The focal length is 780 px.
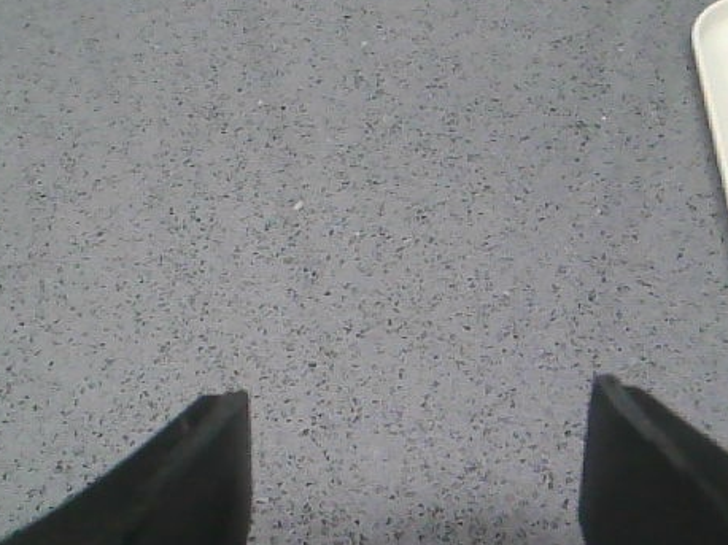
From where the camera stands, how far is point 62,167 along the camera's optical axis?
410 mm

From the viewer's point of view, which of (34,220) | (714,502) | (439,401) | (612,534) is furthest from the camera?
(34,220)

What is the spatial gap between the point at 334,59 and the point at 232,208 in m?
0.11

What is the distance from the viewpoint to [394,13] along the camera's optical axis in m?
0.45

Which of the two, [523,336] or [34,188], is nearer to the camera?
[523,336]

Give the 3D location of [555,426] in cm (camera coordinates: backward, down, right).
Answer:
(-29.8, 6.0, 7.4)

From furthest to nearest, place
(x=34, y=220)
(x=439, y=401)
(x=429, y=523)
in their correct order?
(x=34, y=220)
(x=439, y=401)
(x=429, y=523)

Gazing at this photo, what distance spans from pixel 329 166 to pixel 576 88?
0.439ft

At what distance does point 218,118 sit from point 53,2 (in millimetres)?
157

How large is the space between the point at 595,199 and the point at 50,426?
0.25 m

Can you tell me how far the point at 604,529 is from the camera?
107mm

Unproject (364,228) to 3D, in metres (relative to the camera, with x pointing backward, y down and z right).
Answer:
(-0.364, -0.021, 0.000)

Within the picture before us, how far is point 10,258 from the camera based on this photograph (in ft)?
1.25

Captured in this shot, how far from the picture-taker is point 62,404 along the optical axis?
1.092 ft

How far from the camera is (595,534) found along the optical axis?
0.11 metres

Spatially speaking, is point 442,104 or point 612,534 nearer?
point 612,534

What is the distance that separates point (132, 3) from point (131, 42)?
0.04 m

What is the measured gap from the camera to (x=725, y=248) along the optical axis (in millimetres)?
332

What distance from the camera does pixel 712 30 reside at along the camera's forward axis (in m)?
0.40

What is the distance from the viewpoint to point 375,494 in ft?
0.96

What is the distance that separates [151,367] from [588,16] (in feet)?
0.97

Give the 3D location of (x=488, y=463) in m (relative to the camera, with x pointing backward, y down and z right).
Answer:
(-0.294, 0.072, 0.047)

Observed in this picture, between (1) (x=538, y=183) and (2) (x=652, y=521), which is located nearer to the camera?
(2) (x=652, y=521)
